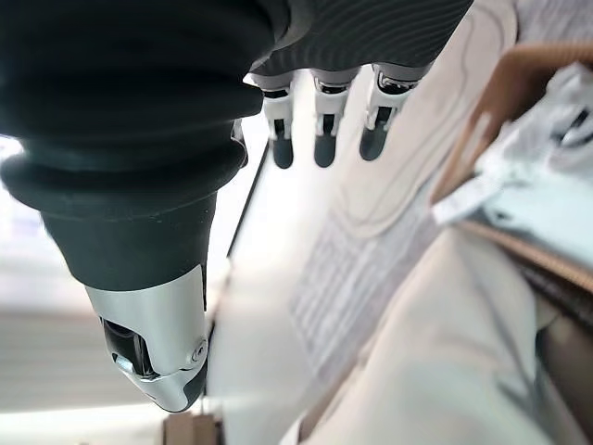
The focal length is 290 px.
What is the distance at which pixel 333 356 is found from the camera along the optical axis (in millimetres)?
1052

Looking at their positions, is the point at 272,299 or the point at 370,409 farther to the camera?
the point at 272,299

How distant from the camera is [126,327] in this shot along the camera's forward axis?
0.07 m

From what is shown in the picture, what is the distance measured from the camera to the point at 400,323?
42.3 centimetres

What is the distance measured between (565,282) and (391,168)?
628 mm

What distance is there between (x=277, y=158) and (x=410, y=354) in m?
0.33

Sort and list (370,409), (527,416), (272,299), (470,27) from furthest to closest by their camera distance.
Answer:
(272,299), (470,27), (370,409), (527,416)

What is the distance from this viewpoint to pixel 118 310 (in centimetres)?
6.2

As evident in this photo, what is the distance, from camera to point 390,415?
34.7cm

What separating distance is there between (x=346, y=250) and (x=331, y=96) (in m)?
0.97

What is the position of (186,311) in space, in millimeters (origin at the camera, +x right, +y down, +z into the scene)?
(-25, 19, 72)

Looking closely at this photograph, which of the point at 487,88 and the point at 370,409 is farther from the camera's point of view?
the point at 487,88

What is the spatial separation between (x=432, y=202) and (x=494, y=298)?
200 millimetres

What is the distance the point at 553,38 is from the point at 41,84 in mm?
910

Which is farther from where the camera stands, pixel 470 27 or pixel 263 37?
pixel 470 27

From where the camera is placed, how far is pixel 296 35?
76mm

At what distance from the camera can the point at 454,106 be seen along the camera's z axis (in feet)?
2.58

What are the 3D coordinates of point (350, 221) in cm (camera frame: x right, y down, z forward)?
(24.3, -5.6, 108.6)

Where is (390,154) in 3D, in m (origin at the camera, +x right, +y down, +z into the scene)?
(0.346, -0.270, 0.965)

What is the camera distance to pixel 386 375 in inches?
14.89

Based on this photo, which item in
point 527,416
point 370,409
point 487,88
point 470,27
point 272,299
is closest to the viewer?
point 527,416

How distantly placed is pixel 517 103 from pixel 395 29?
1.905 feet

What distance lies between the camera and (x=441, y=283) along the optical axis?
430mm
